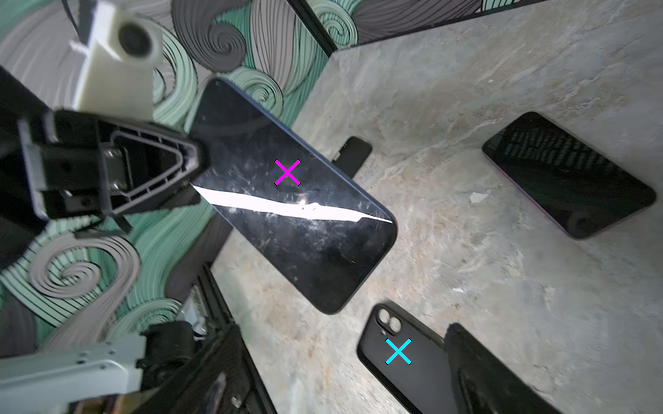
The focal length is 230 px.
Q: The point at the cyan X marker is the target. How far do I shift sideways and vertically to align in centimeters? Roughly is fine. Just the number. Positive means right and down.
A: 7, 19
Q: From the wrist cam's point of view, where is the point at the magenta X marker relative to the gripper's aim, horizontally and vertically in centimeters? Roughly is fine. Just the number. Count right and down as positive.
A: -3, -4
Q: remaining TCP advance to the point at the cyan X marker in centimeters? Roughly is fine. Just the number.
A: 12
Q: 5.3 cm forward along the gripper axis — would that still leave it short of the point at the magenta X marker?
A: yes
